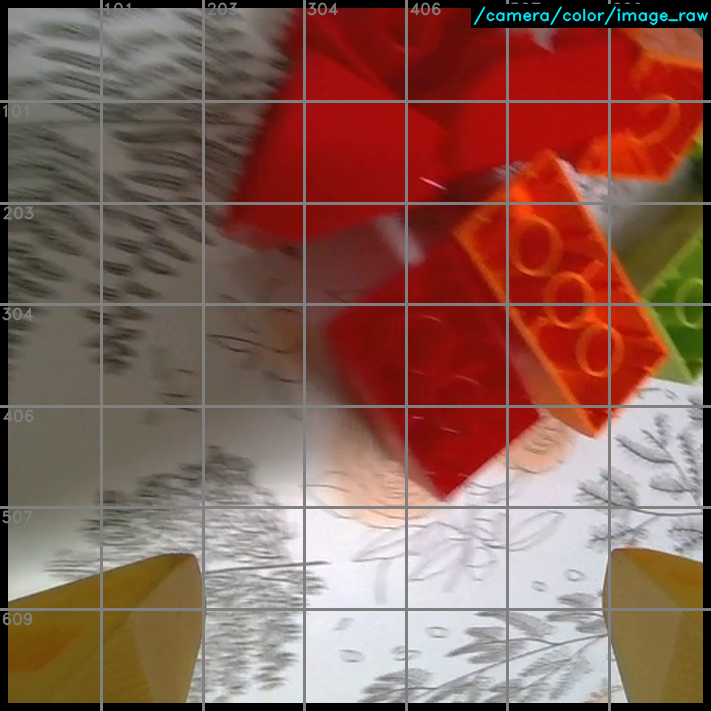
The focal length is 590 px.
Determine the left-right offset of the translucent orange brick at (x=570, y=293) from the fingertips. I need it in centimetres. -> right 4.0cm
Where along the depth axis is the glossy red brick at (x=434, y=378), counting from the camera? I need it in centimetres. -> 12.7cm
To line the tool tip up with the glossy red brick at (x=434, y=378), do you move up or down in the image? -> up
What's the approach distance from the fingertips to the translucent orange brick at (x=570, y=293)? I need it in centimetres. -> 6.4cm
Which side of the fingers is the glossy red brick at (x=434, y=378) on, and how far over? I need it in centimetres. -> right 0.7cm
